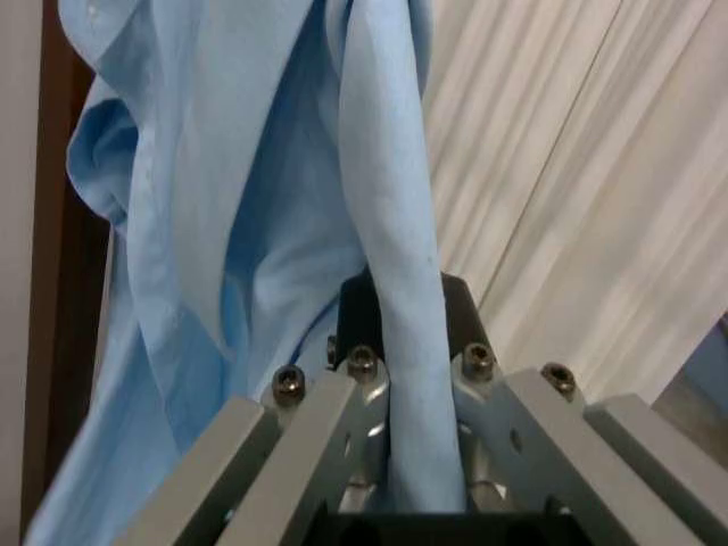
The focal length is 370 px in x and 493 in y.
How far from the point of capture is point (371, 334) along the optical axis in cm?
10.4
